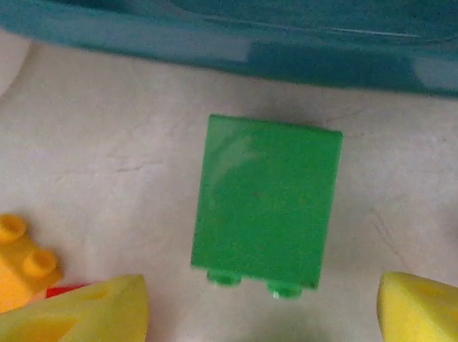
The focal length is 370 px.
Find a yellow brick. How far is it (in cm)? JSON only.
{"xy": [5, 269], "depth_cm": 11.5}
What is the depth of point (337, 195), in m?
0.116
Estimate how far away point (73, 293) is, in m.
0.078
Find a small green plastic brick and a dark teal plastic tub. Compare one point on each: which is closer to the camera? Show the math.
Small green plastic brick: at (270, 172), depth ≈ 8.6 cm
Dark teal plastic tub: at (319, 10), depth ≈ 10.9 cm
Comparison: 8.6 < 10.9
Closer to the camera: small green plastic brick
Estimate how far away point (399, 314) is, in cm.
8.0
